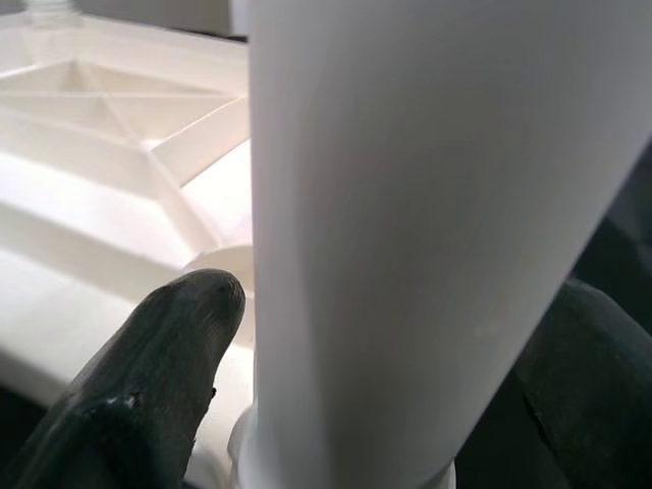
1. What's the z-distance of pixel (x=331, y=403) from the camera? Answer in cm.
6.6
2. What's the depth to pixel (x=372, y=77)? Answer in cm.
4.9
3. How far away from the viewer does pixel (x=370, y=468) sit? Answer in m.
0.069
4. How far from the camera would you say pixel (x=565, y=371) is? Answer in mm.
73
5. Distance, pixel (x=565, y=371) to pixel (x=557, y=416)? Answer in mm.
9
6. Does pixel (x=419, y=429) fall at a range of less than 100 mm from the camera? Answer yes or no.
Yes
